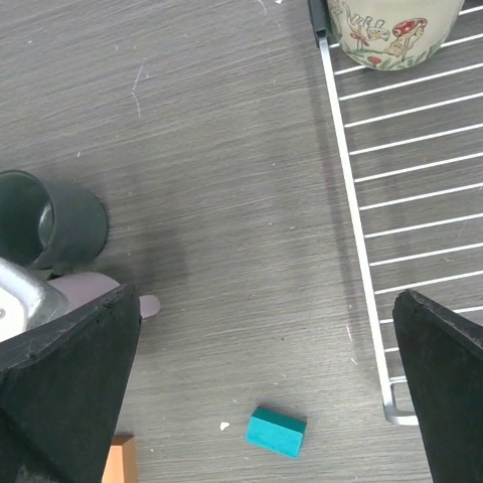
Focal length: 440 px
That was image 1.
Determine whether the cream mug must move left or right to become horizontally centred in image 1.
left

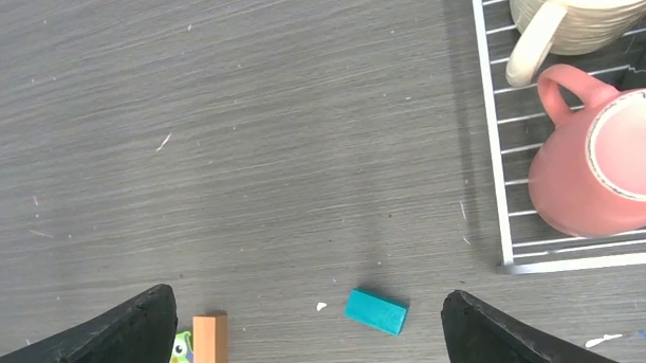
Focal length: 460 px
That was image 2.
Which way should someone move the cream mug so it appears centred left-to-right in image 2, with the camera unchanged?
left

